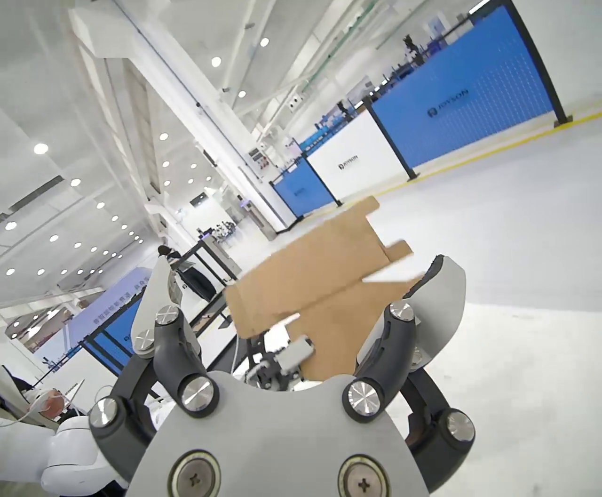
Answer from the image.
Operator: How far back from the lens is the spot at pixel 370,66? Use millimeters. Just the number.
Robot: 4156
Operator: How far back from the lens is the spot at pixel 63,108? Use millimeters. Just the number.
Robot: 3010
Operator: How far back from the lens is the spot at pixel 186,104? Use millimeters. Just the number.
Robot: 3470
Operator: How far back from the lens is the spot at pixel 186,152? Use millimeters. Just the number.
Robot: 5359
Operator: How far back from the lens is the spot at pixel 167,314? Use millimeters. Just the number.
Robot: 87
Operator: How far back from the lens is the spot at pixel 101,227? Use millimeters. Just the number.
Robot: 5342
